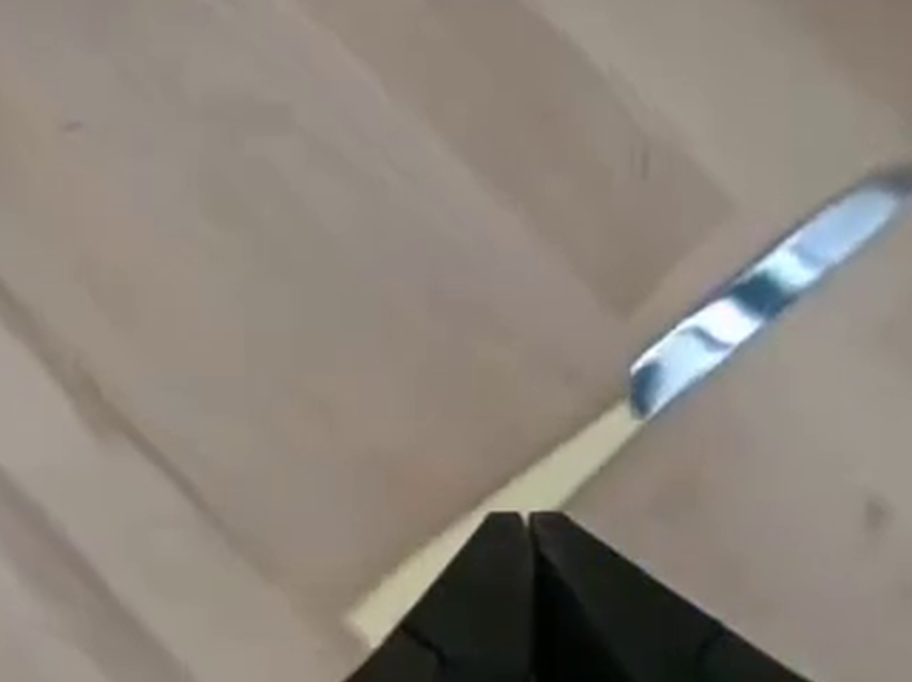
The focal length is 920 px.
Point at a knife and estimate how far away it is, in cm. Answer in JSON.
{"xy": [694, 348], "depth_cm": 27.5}
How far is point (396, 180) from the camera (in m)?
0.290
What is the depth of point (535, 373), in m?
0.286
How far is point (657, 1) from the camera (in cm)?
27.2
